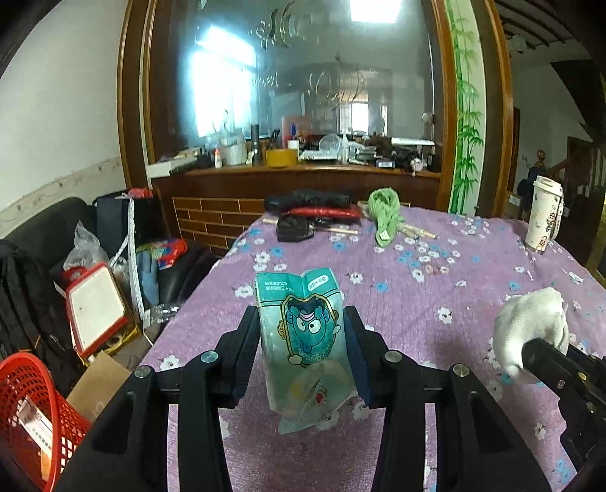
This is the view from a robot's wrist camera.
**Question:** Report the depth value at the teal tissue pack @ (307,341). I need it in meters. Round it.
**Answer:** 0.11 meters

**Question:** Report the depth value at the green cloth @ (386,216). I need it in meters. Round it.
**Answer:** 0.44 meters

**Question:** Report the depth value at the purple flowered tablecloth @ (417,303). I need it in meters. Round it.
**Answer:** 0.27 meters

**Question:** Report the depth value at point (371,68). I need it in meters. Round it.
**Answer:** 0.64 meters

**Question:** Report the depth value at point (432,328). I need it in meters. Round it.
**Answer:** 0.23 meters

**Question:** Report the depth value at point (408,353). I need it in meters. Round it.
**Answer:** 0.20 meters

